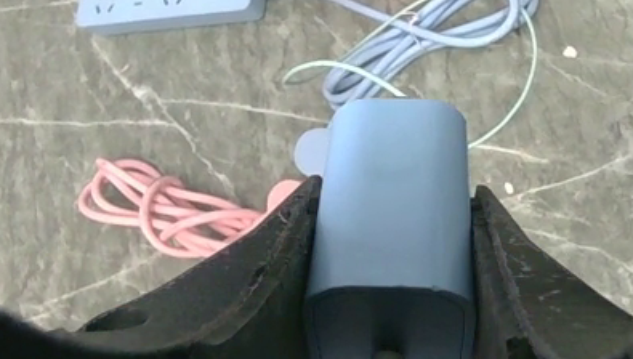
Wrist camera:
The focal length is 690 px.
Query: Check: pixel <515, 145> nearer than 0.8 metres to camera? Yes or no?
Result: Yes
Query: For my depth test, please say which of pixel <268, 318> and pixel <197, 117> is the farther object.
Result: Pixel <197, 117>
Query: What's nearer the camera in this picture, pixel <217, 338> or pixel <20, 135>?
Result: Pixel <217, 338>
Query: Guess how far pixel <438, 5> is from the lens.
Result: 0.492 metres
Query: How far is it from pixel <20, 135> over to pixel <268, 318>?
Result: 0.635 metres
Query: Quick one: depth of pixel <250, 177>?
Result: 0.561 metres
